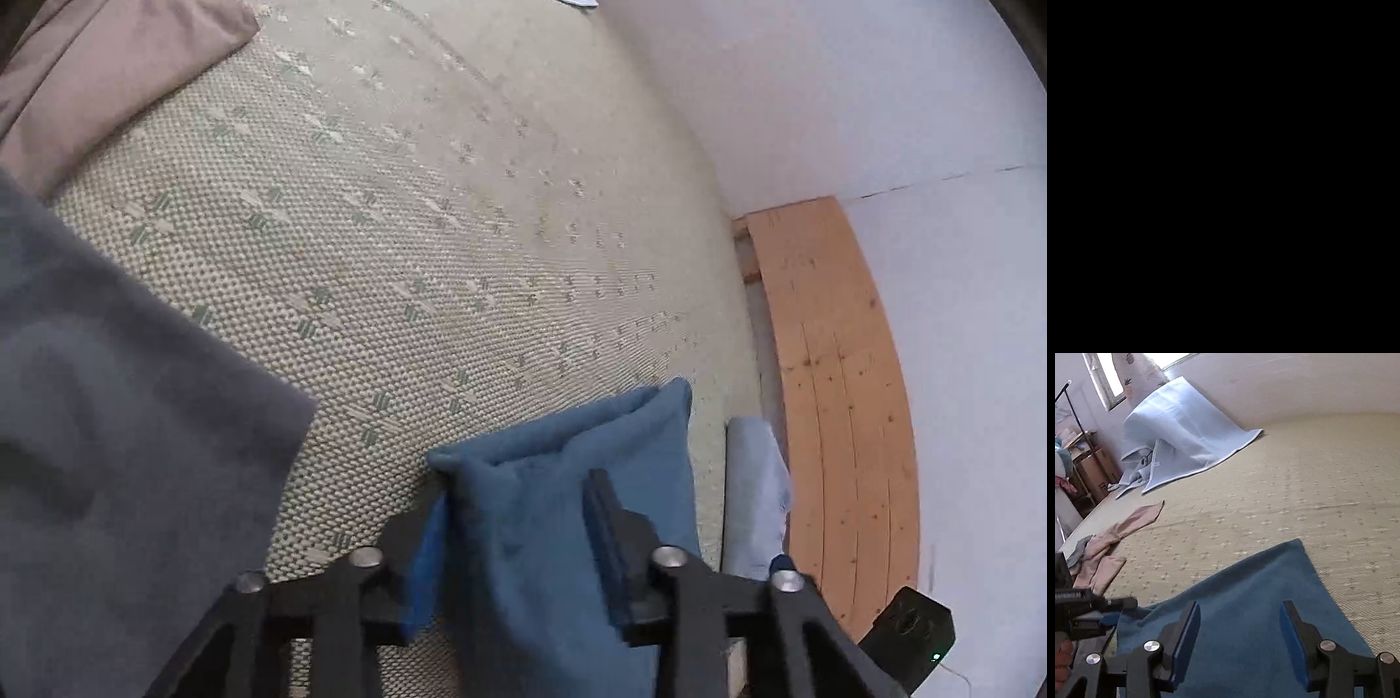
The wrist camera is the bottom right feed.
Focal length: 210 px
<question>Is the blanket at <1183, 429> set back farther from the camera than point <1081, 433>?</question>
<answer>No</answer>
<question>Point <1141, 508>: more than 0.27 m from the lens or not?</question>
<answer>Yes</answer>
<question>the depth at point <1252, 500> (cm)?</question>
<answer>About 43.1 cm</answer>
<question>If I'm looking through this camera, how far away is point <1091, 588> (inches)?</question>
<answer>About 15.1 in</answer>
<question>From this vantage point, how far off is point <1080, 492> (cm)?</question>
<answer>About 129.3 cm</answer>
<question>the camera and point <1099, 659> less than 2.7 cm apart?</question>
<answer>No</answer>
